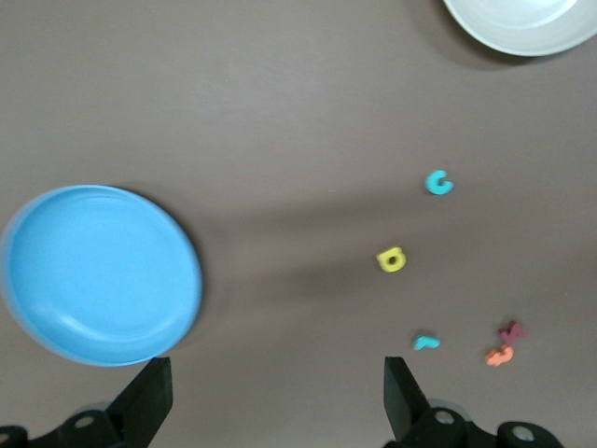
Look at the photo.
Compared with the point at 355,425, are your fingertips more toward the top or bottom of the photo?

top

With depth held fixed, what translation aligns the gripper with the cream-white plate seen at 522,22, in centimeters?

22.2 to the right, 24.2 up

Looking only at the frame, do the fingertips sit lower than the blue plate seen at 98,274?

yes

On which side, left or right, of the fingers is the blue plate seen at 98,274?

left

